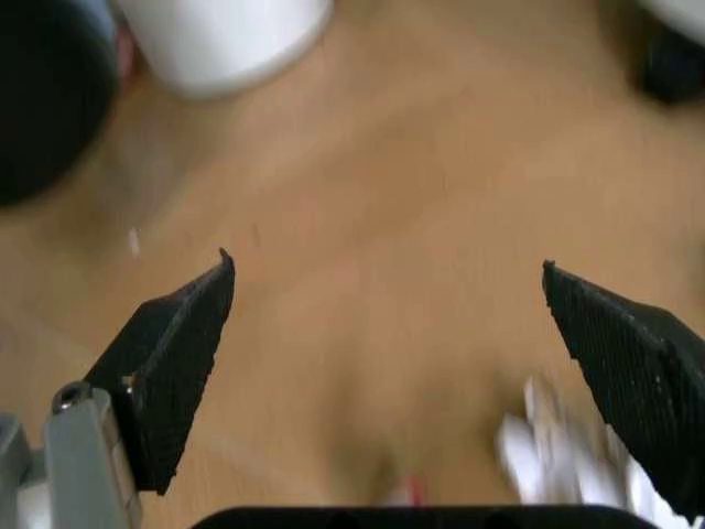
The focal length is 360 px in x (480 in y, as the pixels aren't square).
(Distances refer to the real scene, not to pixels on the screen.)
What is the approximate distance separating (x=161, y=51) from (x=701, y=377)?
2.037 feet

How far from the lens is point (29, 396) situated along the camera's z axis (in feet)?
1.177

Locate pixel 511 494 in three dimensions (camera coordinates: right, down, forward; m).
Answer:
(0.105, 0.109, 0.228)

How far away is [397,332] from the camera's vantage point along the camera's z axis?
301 mm

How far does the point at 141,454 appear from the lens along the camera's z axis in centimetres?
7.3

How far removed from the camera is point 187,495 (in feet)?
0.903

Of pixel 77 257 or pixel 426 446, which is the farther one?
pixel 77 257

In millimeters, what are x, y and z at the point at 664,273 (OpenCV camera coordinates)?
(247, 3, 274)

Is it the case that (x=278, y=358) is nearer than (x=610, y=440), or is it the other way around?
(x=610, y=440)

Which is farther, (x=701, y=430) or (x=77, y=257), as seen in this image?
(x=77, y=257)

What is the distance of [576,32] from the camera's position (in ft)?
1.491

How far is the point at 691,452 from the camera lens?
6.9 centimetres

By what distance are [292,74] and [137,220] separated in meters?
0.283

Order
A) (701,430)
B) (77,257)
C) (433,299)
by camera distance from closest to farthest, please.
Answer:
(701,430), (433,299), (77,257)

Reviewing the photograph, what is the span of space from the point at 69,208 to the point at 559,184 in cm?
63.6

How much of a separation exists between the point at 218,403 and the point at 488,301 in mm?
239

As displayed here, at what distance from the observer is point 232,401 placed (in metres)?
0.304

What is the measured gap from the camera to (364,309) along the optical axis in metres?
0.321

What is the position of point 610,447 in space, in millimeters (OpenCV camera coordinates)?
(168, 86, 225)

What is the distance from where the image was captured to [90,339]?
1.238 ft

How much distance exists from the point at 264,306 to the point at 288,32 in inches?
13.39

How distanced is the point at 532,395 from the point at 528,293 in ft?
0.228

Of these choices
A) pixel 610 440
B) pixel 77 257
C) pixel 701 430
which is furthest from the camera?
pixel 77 257
